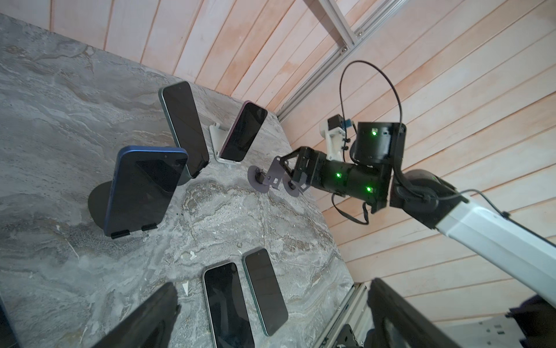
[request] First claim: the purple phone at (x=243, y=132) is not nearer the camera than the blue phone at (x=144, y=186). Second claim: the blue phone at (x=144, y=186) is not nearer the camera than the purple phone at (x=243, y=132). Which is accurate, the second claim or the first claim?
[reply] the first claim
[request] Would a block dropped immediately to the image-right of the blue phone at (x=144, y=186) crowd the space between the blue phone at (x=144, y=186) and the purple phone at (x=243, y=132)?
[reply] yes
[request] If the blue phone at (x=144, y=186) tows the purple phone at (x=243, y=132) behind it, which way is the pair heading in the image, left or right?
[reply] left
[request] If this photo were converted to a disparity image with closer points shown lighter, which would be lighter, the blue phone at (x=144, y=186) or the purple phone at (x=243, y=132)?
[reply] the blue phone
